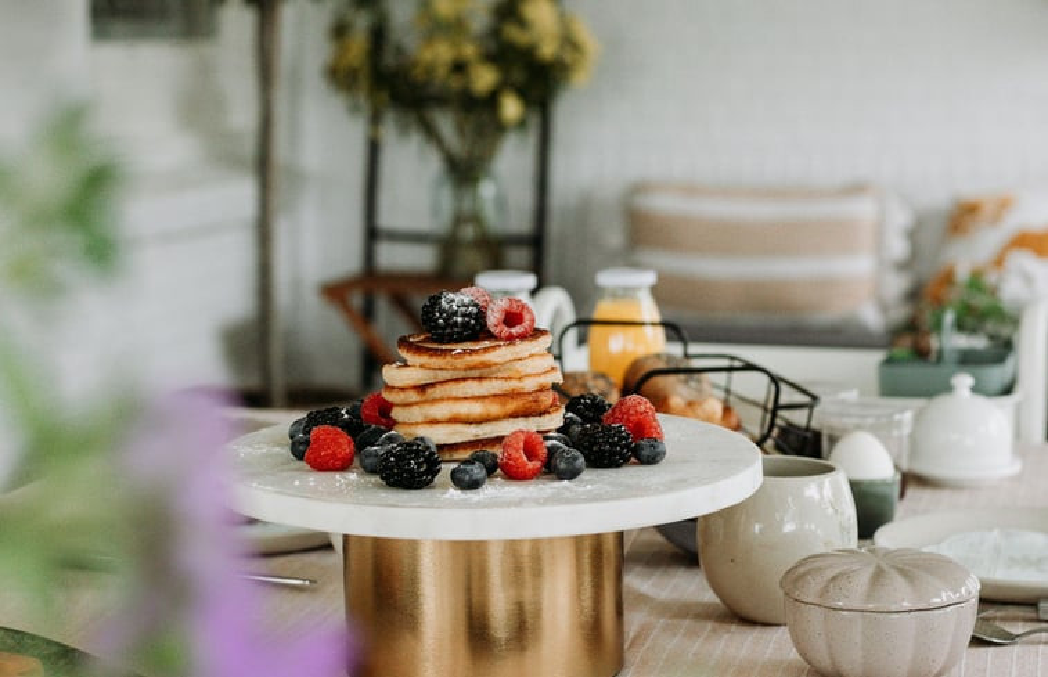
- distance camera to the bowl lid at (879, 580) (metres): 1.252
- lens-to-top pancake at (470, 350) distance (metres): 1.329
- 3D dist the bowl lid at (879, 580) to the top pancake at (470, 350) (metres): 0.276
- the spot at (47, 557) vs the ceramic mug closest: spot at (47, 557)
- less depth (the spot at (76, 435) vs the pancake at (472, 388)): spot at (76, 435)
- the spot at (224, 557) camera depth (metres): 0.580
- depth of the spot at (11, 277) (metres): 0.583
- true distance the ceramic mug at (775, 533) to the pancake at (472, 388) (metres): 0.209
